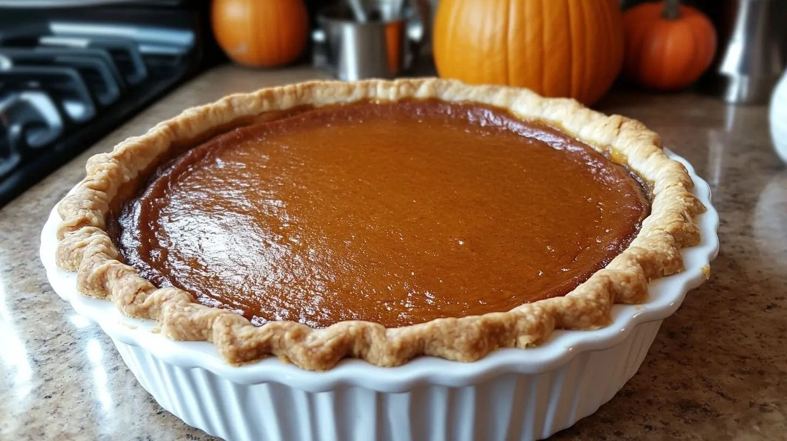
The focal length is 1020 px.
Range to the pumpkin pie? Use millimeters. 426
